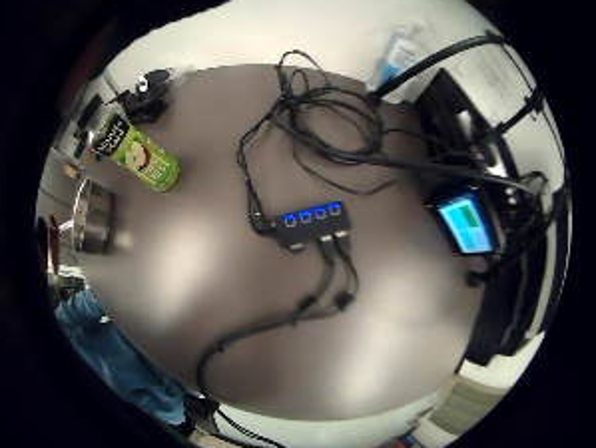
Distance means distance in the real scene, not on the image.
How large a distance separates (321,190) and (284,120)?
14.2 centimetres

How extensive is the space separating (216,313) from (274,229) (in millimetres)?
140

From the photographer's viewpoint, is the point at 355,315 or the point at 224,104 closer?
the point at 355,315

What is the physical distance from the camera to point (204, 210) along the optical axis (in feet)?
0.636

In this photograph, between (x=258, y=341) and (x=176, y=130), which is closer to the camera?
(x=258, y=341)

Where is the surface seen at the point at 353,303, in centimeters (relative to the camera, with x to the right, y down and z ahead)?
(6.9, 9.9, 16.7)

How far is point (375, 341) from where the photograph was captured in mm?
151

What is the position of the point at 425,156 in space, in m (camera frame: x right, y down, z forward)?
(0.229, -0.119, 0.199)

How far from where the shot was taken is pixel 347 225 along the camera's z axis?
167mm

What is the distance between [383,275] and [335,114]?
0.880 ft

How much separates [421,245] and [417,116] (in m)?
0.281

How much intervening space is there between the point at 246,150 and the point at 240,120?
0.247 ft

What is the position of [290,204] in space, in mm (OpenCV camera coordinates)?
(-10, -26, 192)

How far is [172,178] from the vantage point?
18.0 cm

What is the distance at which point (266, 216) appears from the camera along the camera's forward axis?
0.190 m

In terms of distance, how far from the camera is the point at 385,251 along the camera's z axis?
175 mm

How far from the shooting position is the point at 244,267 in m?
0.179

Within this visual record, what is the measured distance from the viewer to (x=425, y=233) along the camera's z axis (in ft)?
0.571

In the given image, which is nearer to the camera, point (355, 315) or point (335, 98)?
point (355, 315)

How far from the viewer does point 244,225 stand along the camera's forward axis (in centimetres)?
18.8

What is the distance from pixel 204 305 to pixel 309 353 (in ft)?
0.506
